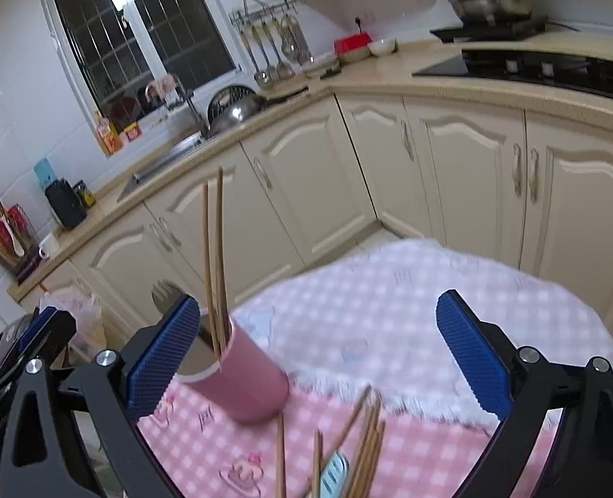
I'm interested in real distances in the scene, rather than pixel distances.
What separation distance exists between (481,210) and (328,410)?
73.7 centimetres

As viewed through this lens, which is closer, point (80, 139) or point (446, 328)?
point (446, 328)

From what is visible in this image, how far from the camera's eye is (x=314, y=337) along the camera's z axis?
33.6 centimetres

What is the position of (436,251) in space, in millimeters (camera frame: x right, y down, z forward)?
(164, 6, 353)

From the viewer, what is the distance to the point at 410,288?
32.8cm

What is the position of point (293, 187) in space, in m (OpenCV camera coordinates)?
(-0.052, -0.249, 1.194)

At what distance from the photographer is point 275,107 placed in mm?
1037

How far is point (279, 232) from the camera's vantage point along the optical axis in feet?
4.148

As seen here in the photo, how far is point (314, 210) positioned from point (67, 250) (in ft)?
3.540

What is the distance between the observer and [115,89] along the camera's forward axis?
3.911 ft

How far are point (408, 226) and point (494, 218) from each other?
522 mm

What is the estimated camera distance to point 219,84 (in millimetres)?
1402

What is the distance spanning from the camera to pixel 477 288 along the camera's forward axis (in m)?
0.286

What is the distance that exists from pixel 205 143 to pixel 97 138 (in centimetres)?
76.9

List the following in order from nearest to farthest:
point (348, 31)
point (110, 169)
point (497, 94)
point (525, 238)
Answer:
1. point (497, 94)
2. point (525, 238)
3. point (110, 169)
4. point (348, 31)

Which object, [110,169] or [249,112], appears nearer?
[249,112]

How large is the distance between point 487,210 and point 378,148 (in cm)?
49.1

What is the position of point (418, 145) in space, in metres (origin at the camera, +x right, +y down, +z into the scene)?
(0.349, -0.316, 0.837)

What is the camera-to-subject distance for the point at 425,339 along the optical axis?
274mm

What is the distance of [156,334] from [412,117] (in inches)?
34.71

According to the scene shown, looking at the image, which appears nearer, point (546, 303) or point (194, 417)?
point (546, 303)

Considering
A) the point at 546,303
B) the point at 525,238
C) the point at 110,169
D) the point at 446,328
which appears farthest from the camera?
the point at 110,169

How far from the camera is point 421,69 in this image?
2.436ft
